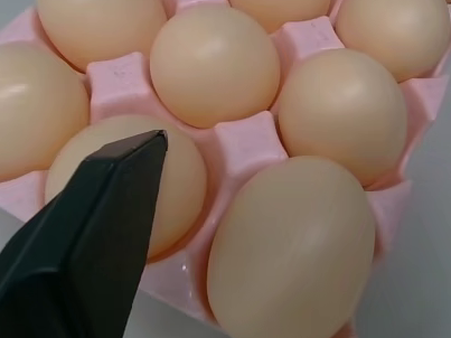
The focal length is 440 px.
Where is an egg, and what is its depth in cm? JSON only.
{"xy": [293, 243], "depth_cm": 9.3}
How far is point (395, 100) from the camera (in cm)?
12.7
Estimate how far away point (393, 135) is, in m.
0.126
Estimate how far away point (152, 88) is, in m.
0.132
